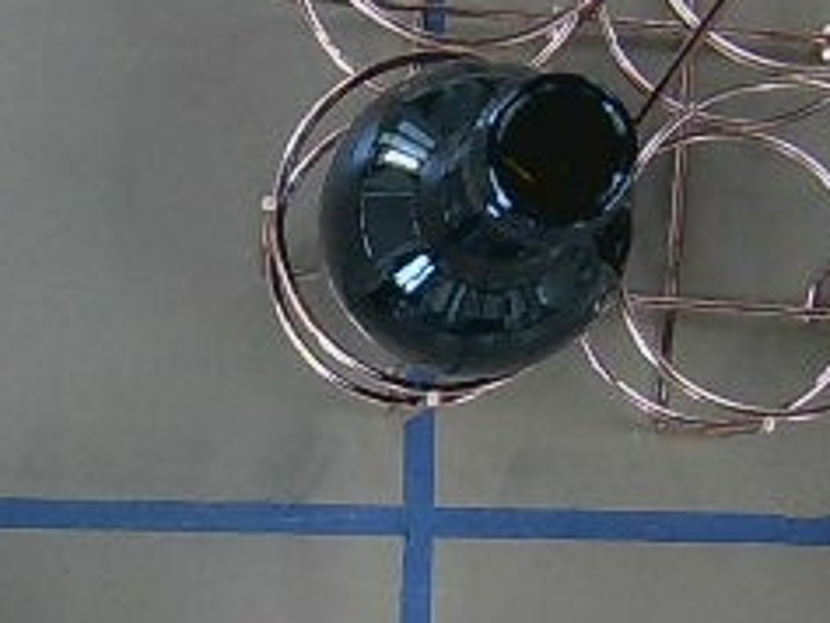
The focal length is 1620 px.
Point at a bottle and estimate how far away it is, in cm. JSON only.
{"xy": [523, 176], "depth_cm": 27.2}
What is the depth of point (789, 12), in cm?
52.3
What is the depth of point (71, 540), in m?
0.529
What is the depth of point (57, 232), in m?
0.526
